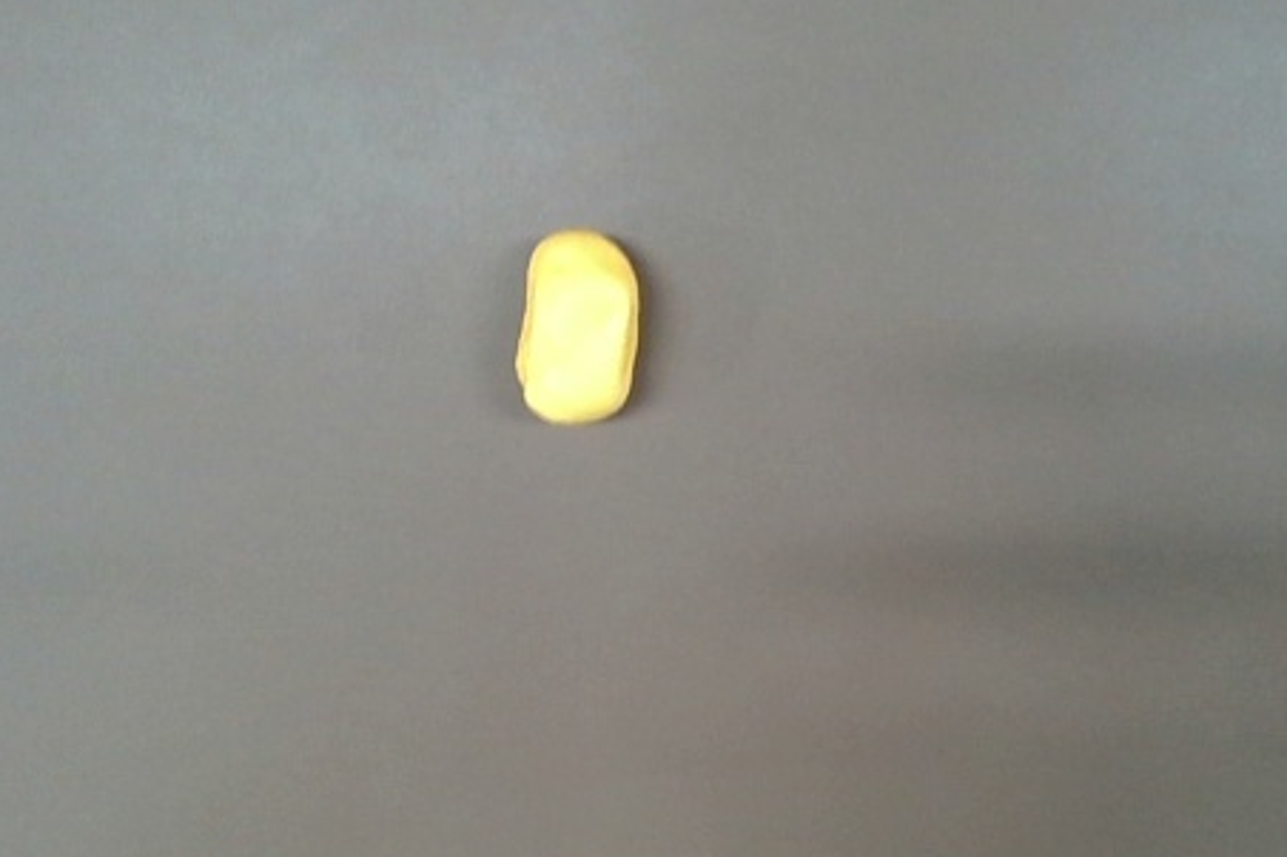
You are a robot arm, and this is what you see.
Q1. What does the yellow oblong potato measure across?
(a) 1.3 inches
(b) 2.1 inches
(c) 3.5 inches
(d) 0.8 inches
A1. (b)

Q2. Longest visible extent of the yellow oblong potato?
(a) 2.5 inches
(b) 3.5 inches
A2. (b)

